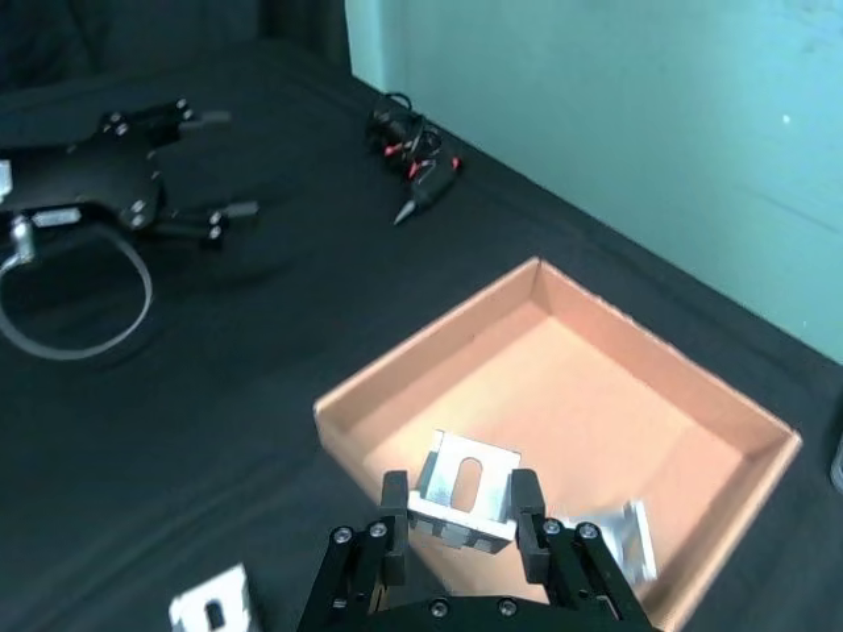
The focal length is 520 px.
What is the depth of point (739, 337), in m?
0.404
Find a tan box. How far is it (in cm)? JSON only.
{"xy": [536, 369], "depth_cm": 37.0}
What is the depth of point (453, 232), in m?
0.471
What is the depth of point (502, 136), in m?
0.916
